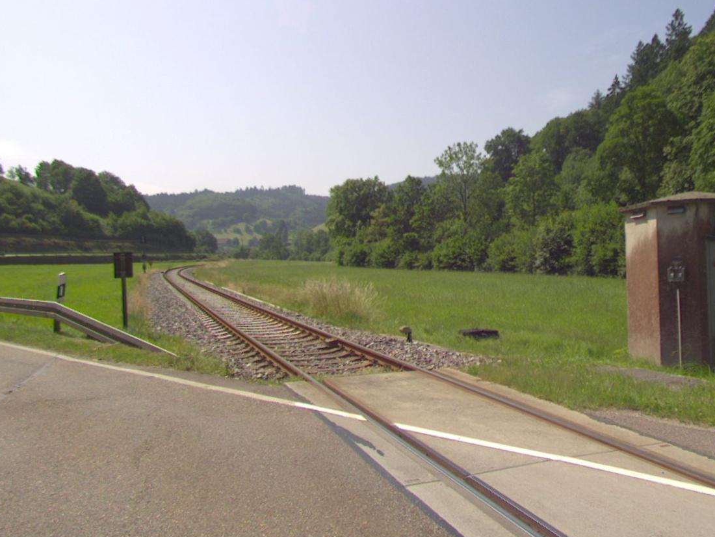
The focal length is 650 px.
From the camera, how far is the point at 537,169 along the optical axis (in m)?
68.7

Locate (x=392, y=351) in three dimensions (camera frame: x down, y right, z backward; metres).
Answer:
(1.44, 0.67, -11.65)

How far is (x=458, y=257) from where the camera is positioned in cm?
7656

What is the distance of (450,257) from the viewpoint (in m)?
77.3

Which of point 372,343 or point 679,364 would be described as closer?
point 679,364

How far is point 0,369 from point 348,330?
869 cm

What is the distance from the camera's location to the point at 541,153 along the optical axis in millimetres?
70934

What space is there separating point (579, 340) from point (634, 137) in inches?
1470

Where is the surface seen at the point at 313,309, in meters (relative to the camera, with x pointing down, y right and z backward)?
(1.31, -1.37, -21.96)

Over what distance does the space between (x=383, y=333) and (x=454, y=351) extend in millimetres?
3878

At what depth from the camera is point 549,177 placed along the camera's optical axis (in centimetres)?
7026

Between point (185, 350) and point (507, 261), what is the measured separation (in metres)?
58.5

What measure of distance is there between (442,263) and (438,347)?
220 ft

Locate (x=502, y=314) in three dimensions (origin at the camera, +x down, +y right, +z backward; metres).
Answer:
(1.60, 5.28, -22.96)

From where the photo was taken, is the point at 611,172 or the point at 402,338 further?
the point at 611,172

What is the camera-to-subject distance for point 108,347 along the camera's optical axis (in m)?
11.0

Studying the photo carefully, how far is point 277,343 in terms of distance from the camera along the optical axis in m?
13.8

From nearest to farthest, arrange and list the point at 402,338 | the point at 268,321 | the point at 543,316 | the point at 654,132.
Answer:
the point at 402,338, the point at 268,321, the point at 543,316, the point at 654,132

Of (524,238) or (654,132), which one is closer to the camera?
(654,132)

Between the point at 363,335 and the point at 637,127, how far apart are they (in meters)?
38.6

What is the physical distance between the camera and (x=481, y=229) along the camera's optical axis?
76.5m

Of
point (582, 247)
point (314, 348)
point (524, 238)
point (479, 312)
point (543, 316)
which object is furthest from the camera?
point (524, 238)

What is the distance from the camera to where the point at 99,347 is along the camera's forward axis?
37.3ft
